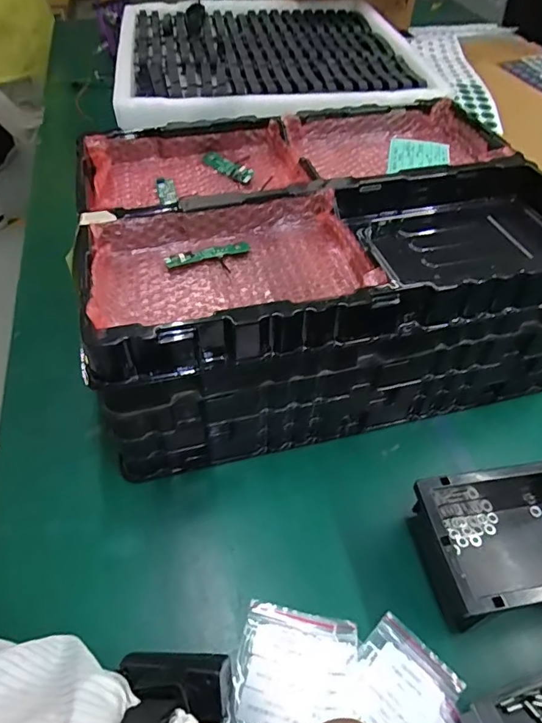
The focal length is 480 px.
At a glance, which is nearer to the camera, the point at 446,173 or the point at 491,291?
the point at 491,291

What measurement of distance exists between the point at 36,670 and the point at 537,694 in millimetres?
343

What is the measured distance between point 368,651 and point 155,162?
0.540 meters

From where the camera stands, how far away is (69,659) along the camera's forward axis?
30.4 centimetres

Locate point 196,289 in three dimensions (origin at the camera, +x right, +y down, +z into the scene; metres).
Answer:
(-0.063, -0.061, 0.412)

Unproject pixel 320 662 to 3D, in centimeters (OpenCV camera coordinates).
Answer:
(3.7, 22.3, 36.0)

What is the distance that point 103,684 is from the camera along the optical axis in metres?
0.288

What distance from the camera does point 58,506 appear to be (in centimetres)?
44.5

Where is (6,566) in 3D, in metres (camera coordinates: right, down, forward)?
(-0.223, 0.172, 0.407)

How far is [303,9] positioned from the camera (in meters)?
0.883

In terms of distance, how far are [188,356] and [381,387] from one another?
0.190 meters

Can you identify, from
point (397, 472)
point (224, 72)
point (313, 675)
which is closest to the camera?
point (313, 675)

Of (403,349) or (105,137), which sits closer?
(403,349)

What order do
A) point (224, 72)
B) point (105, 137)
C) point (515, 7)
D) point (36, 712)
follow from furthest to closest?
point (515, 7), point (224, 72), point (105, 137), point (36, 712)

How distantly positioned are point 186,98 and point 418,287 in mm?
456

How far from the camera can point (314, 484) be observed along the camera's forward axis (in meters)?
0.470

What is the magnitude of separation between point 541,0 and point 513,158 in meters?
1.242

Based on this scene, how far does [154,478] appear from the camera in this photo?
0.456 m

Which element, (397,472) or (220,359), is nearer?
(220,359)

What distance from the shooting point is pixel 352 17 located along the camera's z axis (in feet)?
2.862

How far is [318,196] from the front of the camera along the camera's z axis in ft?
1.527

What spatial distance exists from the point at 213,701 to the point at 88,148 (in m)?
0.537

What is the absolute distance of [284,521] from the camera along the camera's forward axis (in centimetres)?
45.7
